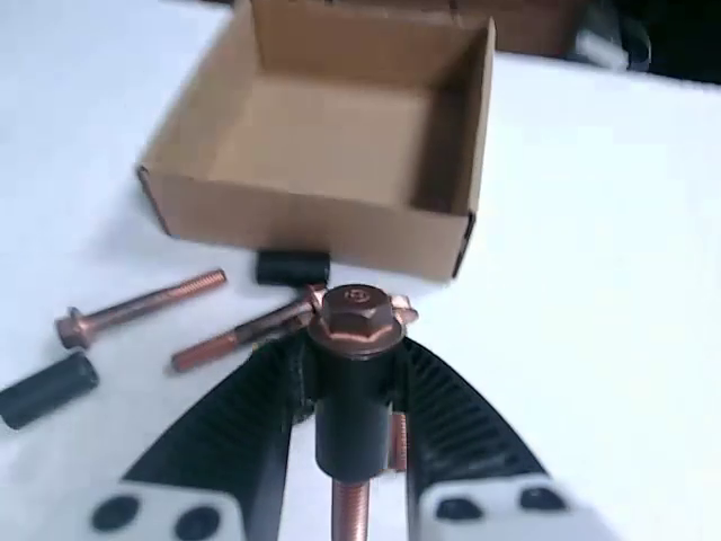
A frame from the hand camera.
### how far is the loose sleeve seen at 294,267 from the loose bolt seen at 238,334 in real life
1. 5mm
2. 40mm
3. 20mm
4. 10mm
2.

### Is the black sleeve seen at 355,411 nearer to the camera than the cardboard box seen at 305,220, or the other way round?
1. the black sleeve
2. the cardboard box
1.

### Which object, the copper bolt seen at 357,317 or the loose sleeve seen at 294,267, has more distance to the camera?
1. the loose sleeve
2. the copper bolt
1.

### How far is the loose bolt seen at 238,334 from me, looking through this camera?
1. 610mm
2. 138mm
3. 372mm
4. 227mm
4.

